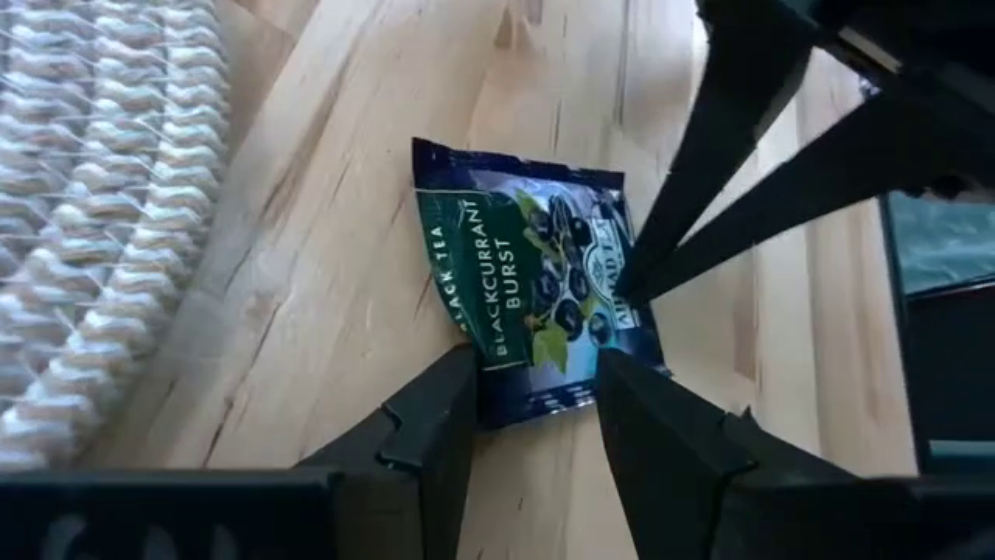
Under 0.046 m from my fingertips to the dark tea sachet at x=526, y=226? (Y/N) Y
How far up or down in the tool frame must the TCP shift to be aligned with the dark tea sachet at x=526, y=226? up: 0.026 m
